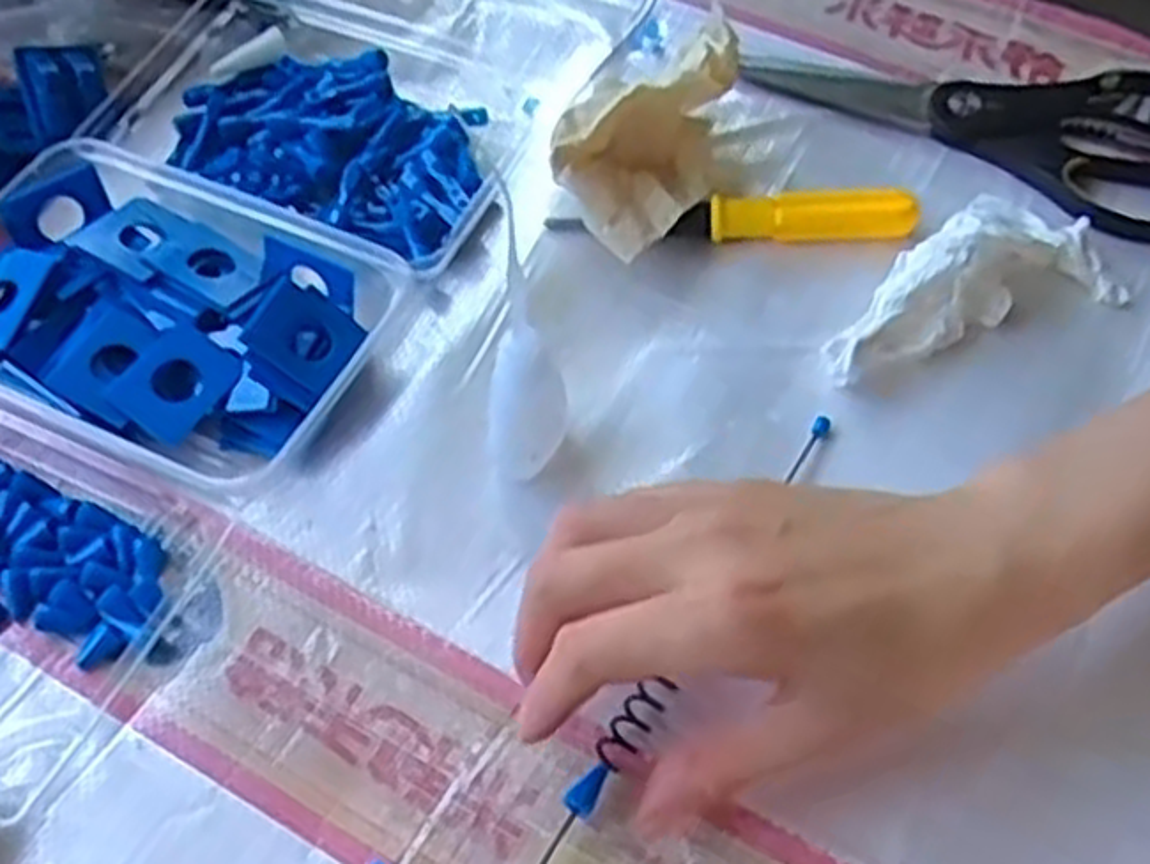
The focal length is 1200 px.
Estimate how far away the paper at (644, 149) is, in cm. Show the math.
Edge pixels: (553, 176), (737, 56)
True size parallel to the image plane ~ 8.8 cm
Size in the image = sqrt((737 - 553)**2 + (176 - 56)**2) = 220 px
Distance from the camera = focal length * true size / size in the image = 1200 * 8.8 / 220 = 48.0 cm
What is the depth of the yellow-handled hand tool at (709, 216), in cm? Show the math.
Edge pixels: (544, 221), (918, 219)
True size parallel to the image plane ~ 14.8 cm
Size in the image = sqrt((918 - 544)**2 + (221 - 219)**2) = 374 px
Distance from the camera = focal length * true size / size in the image = 1200 * 14.8 / 374 = 47.5 cm
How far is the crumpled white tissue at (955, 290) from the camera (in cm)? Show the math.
Edge pixels: (822, 362), (1116, 278)
True size parallel to the image plane ~ 11.2 cm
Size in the image = sqrt((1116 - 822)**2 + (362 - 278)**2) = 306 px
Distance from the camera = focal length * true size / size in the image = 1200 * 11.2 / 306 = 43.9 cm
